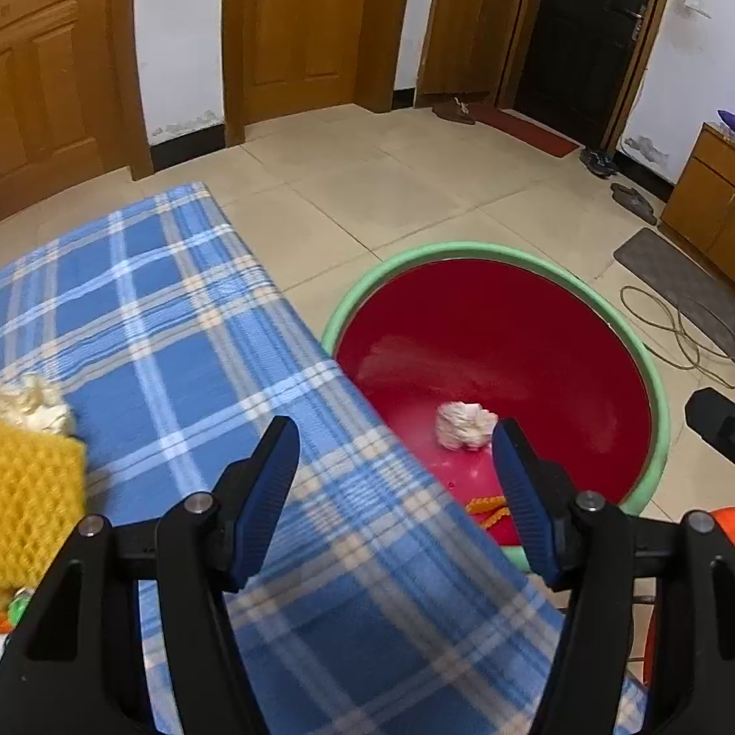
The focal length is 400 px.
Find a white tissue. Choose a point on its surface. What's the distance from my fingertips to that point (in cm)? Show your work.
Where the fingertips would meet: pixel (399, 426), depth ~ 13.1 cm
White tissue: pixel (463, 424), depth ~ 43.9 cm
Forward = object depth - fingertip depth = 43.9 - 13.1 = 30.8 cm
Right of the fingertips ~ 7.2 cm
Down from the fingertips ~ 8.1 cm
Total distance = sqrt(forward**2 + right**2 + down**2) = sqrt(30.8**2 + 7.2**2 + 8.1**2) = 32.7 cm
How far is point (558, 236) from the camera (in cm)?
138.8
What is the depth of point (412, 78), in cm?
201.5
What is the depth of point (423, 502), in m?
0.17
